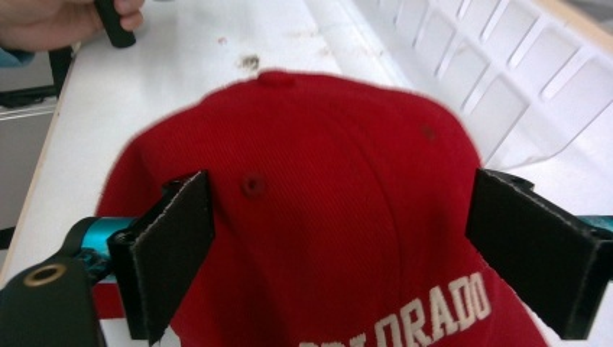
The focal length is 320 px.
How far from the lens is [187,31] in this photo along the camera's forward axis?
0.340 meters

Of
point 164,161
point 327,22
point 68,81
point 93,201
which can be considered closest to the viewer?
point 164,161

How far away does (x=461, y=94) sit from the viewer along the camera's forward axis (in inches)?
8.42

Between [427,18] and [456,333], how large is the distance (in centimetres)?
21.8

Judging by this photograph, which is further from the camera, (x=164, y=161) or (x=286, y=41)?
(x=286, y=41)

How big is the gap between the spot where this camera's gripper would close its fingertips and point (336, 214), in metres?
0.017

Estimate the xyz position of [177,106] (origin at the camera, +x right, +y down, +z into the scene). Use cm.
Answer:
(-11.0, -5.7, 26.8)

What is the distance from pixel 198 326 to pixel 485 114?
19.5 centimetres

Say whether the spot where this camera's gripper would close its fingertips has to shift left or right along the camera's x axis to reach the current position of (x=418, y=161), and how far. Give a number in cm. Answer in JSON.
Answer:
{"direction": "right", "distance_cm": 3.1}

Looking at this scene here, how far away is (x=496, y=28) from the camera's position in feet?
0.823

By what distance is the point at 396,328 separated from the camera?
10.2 cm

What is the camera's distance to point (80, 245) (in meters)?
0.071

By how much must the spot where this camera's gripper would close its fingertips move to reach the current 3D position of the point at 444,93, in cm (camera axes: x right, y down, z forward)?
(9.4, -6.6, 12.1)

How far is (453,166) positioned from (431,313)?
0.054 meters

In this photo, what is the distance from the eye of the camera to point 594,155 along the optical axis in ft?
0.749

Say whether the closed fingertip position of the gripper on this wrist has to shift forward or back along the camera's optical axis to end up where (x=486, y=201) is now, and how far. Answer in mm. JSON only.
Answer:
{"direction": "back", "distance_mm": 20}

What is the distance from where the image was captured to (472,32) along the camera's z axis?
0.277 metres

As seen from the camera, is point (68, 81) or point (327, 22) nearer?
point (68, 81)

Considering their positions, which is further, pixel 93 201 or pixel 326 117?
pixel 93 201

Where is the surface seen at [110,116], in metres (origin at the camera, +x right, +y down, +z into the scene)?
(-0.165, -0.048, 0.263)

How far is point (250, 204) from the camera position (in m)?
0.097

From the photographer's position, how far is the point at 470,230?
100mm

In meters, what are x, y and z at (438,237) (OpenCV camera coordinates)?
(0.046, 0.023, 0.109)

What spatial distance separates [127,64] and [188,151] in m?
0.266

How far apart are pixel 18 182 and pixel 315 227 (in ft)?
4.666

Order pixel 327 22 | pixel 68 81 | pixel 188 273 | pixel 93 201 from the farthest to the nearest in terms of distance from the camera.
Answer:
pixel 327 22 > pixel 68 81 > pixel 93 201 > pixel 188 273

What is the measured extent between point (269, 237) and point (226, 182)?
0.022 meters
